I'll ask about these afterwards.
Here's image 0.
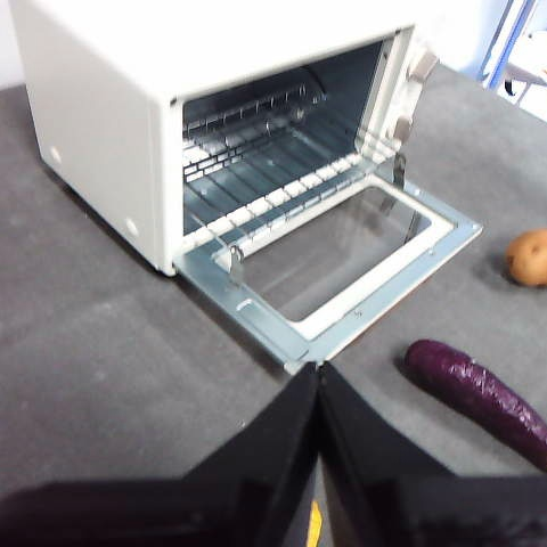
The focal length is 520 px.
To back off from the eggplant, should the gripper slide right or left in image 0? left
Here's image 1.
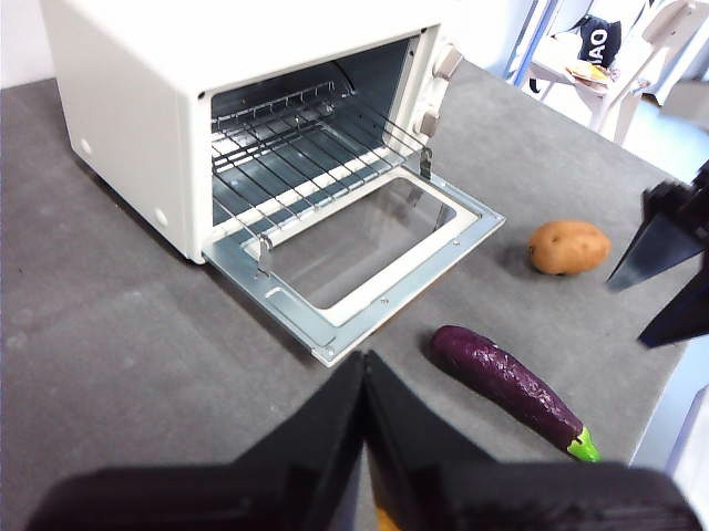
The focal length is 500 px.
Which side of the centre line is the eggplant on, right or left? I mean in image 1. right
